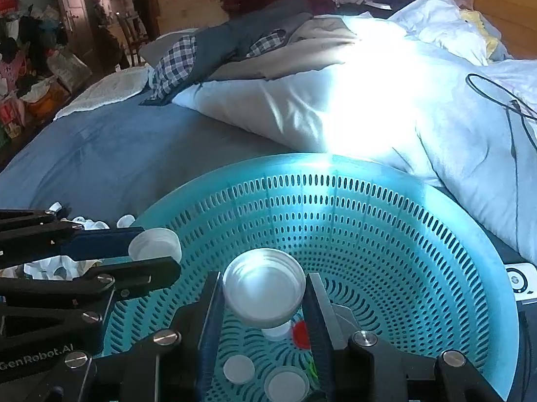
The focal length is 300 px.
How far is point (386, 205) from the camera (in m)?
0.315
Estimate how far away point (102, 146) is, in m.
0.693
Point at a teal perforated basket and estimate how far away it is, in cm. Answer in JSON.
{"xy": [436, 236], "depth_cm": 26.7}
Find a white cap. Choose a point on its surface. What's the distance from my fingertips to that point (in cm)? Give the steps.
Where the fingertips would meet: pixel (262, 285), depth ≈ 12.9 cm
White cap: pixel (264, 290), depth ≈ 11.3 cm
Forward = object depth - fingertip depth = 11.3 - 12.9 = -1.6 cm
Right of the fingertips ≈ 0.1 cm
Down from the fingertips ≈ -0.2 cm
Straight-line distance = sqrt(forward^2 + right^2 + down^2) = sqrt((-1.6)^2 + 0.1^2 + (-0.2)^2) = 1.6 cm
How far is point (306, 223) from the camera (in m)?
0.370
